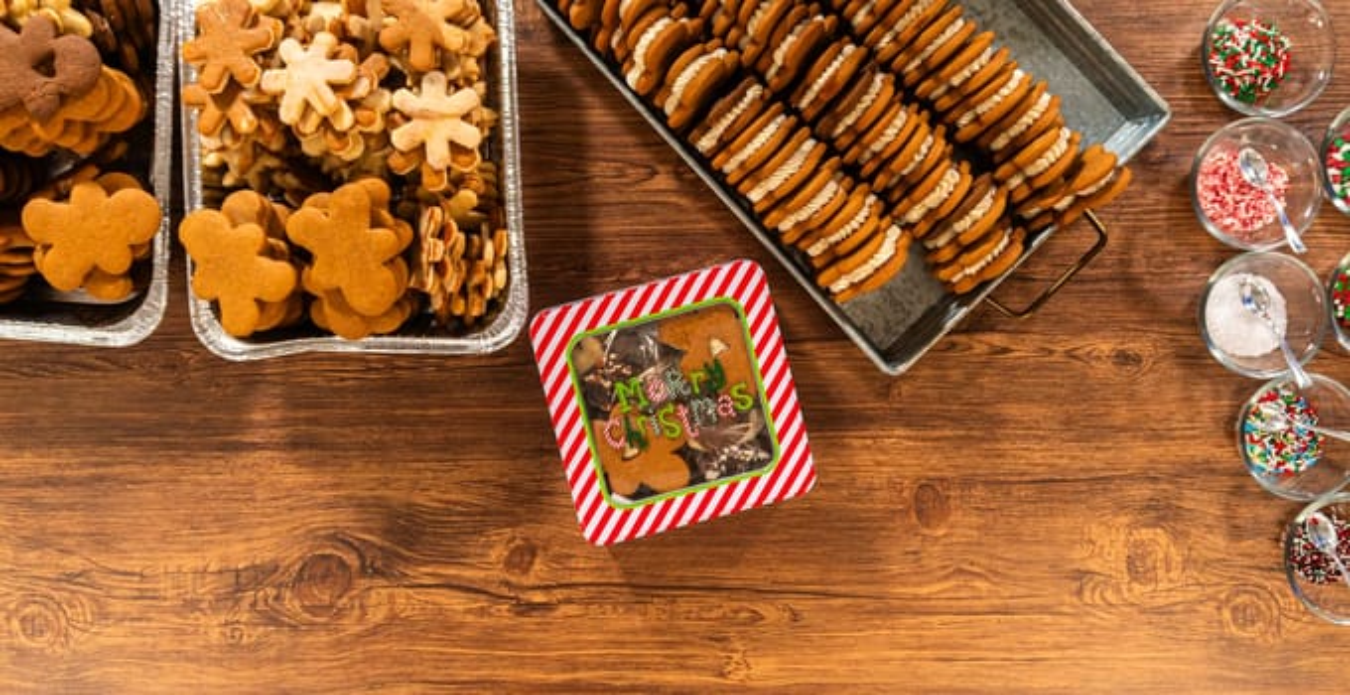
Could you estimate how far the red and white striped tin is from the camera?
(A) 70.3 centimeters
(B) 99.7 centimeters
(B) 99.7 centimeters
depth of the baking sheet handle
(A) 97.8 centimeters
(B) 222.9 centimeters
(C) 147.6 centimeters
(A) 97.8 centimeters
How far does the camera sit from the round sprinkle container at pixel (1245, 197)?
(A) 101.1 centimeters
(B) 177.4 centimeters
(A) 101.1 centimeters
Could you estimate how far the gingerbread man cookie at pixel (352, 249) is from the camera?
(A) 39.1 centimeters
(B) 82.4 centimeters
(B) 82.4 centimeters
